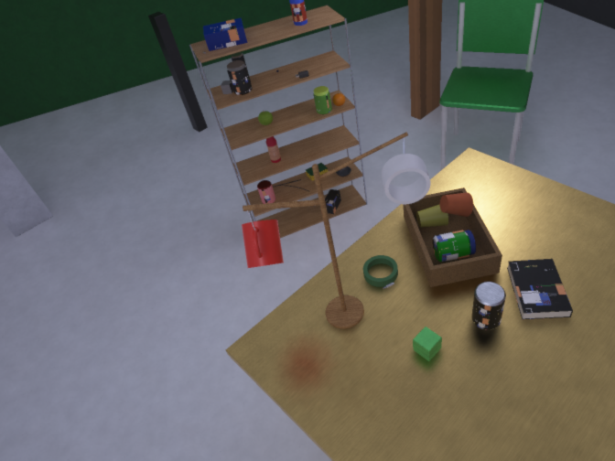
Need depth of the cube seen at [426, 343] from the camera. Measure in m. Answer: 1.12
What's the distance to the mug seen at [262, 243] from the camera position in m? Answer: 1.09
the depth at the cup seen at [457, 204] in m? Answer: 1.35
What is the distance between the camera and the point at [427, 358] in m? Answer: 1.13
